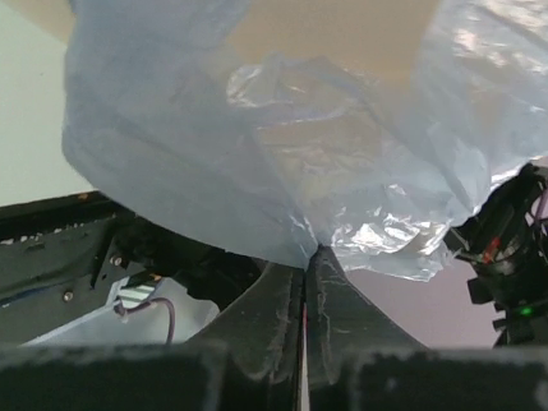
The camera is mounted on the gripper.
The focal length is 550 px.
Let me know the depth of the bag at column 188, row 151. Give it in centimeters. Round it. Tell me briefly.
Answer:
Estimated at 13 cm.
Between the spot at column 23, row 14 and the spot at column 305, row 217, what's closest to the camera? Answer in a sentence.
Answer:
The spot at column 305, row 217 sits closer.
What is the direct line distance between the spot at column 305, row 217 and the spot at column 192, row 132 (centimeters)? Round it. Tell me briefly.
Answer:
Somewhere around 3 cm.
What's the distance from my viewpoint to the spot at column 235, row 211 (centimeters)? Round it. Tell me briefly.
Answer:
13 cm or so.
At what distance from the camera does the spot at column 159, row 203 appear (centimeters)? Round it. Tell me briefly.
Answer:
Depth: 14 cm.
